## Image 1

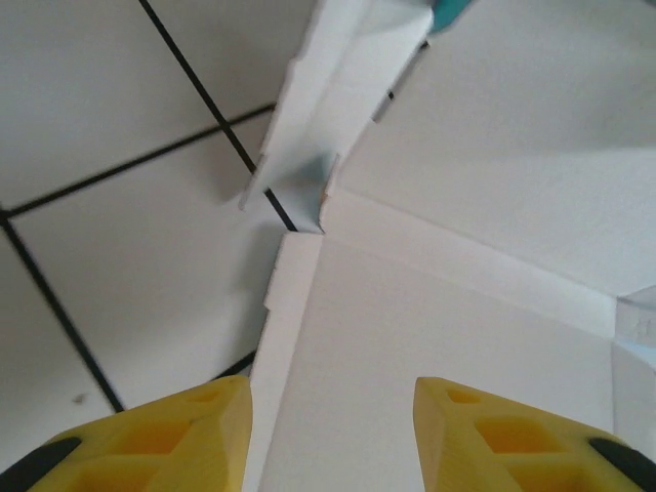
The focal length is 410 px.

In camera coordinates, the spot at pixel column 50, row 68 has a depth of 7 inches.
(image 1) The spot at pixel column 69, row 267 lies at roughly 6 inches from the camera.
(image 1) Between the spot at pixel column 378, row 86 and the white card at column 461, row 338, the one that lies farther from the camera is the white card at column 461, row 338.
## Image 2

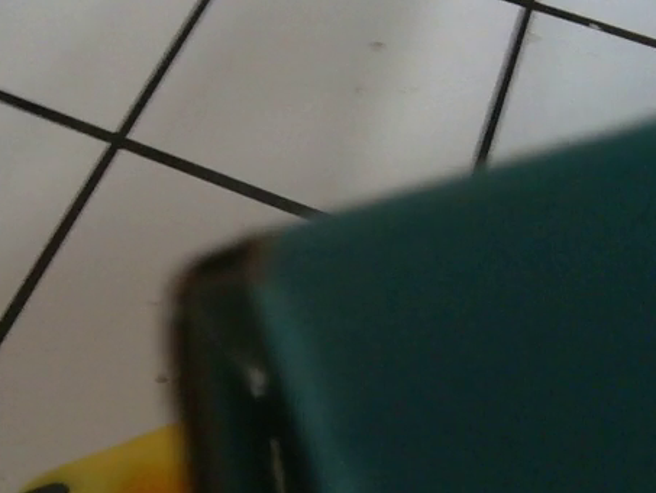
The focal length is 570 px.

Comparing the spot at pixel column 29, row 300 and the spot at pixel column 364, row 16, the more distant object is the spot at pixel column 364, row 16.
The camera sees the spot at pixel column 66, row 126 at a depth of 6 inches.
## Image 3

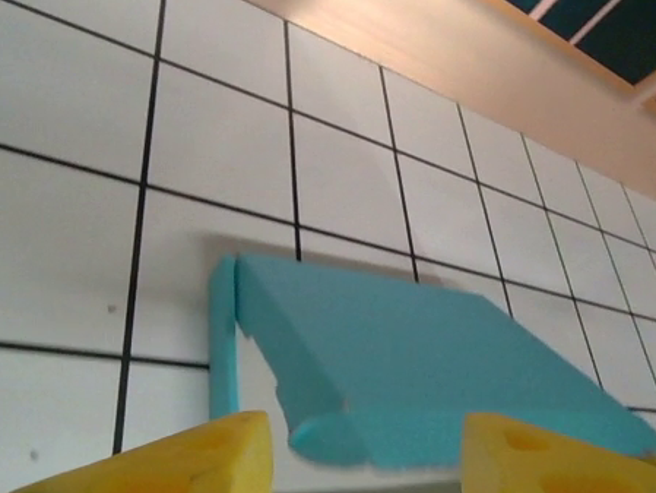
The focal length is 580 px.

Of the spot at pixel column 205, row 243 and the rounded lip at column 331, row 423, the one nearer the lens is the rounded lip at column 331, row 423.
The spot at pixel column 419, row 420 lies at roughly 8 inches from the camera.
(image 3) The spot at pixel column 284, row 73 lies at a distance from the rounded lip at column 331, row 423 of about 12 inches.
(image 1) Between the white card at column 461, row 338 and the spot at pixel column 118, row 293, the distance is 6 inches.
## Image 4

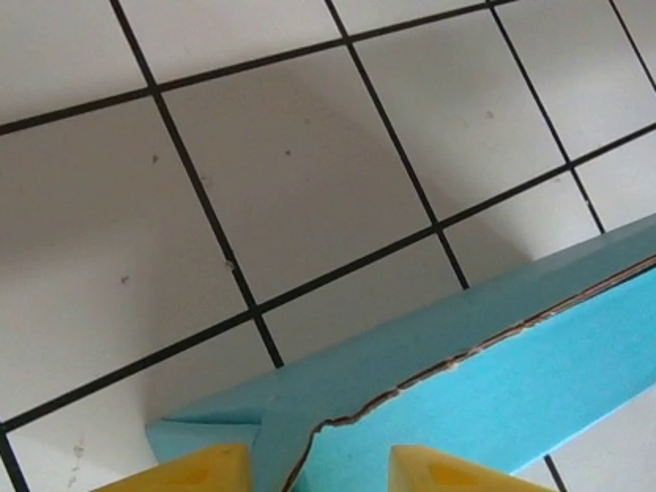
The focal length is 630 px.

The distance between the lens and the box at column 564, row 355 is 5 inches.
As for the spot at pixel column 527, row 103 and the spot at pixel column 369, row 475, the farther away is the spot at pixel column 527, row 103.
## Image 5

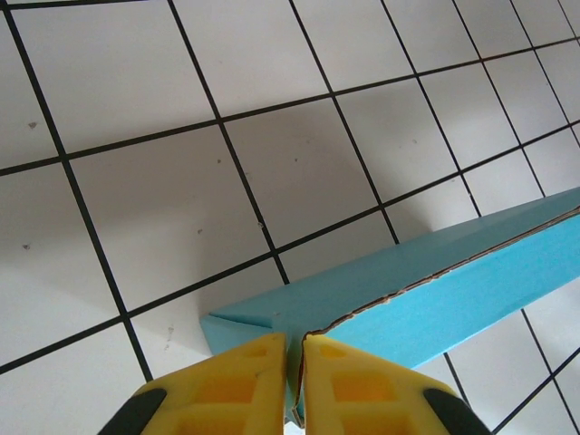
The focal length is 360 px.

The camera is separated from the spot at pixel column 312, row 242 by 10 inches.
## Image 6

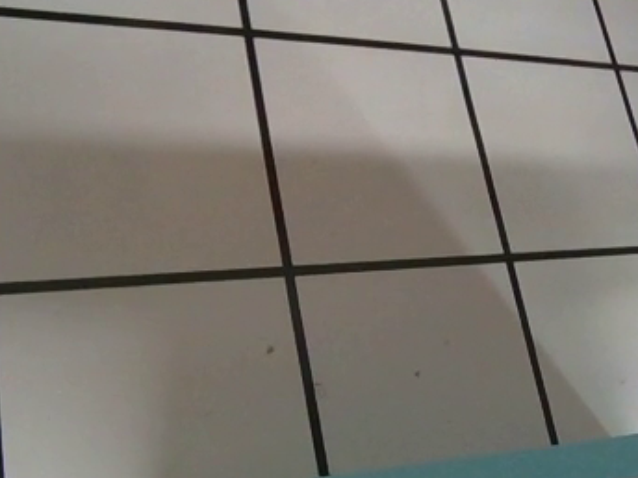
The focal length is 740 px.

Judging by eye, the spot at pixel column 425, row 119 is 12 inches from the camera.
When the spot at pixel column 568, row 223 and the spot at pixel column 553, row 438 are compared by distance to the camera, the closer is the spot at pixel column 553, row 438.
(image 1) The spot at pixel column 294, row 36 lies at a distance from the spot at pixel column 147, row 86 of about 3 inches.
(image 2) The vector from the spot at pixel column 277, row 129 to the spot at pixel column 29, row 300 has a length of 3 inches.
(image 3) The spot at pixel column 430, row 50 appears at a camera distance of 20 inches.
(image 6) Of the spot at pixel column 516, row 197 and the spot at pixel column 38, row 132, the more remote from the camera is the spot at pixel column 516, row 197.
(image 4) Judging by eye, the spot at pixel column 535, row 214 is 13 inches from the camera.
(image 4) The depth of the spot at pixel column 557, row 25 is 14 inches.
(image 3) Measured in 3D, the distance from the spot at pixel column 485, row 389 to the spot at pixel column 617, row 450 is 3 inches.
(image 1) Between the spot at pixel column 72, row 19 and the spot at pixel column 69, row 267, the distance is 5 inches.
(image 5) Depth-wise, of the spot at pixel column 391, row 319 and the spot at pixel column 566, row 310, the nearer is the spot at pixel column 391, row 319.
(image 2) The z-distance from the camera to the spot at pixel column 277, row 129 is 7 inches.
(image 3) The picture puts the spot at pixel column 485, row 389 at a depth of 10 inches.
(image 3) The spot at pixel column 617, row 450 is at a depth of 11 inches.
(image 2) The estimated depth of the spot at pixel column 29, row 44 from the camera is 7 inches.
